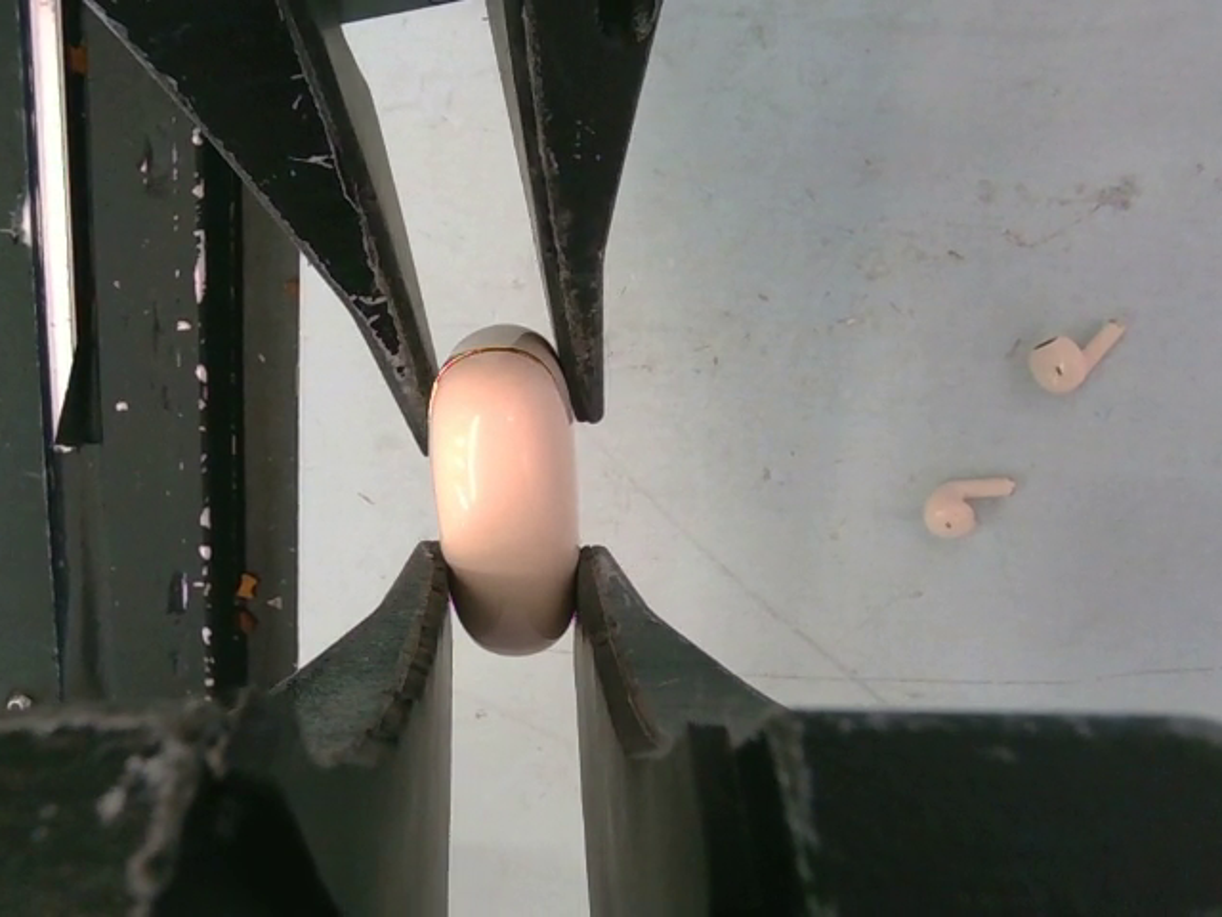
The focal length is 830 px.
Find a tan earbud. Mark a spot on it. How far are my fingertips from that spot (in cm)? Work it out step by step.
Where the fingertips would meet: at (516, 558), depth ≈ 14.9 cm
Tan earbud: at (1062, 362), depth ≈ 26.0 cm
Ahead = object depth − fingertip depth = 26.0 − 14.9 = 11.1 cm
Right of the fingertips ≈ 17.4 cm
Down from the fingertips ≈ -4.9 cm
Distance = √(ahead² + right² + down²) = √(11.1² + 17.4² + (-4.9)²) = 21.2 cm
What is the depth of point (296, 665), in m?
0.321
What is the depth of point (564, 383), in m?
0.134
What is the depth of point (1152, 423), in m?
0.272
